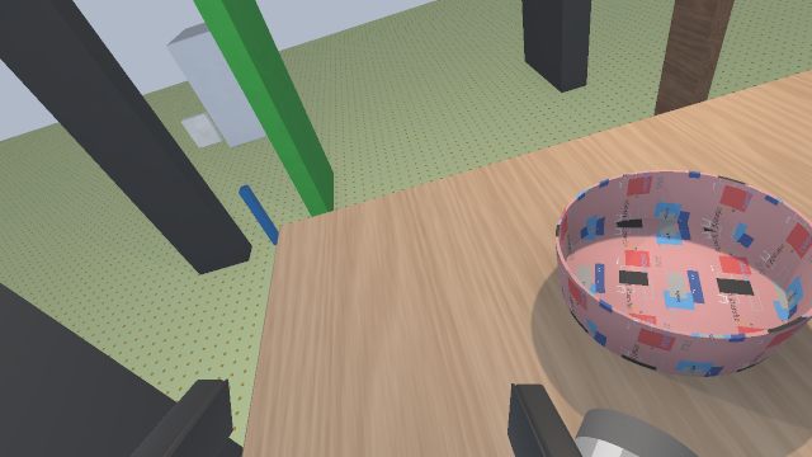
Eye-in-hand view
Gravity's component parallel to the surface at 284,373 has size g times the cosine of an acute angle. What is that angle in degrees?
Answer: around 90 degrees
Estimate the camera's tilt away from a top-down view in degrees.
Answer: around 49 degrees
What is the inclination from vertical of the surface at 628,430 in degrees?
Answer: around 75 degrees
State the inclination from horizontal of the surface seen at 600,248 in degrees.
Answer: around 0 degrees
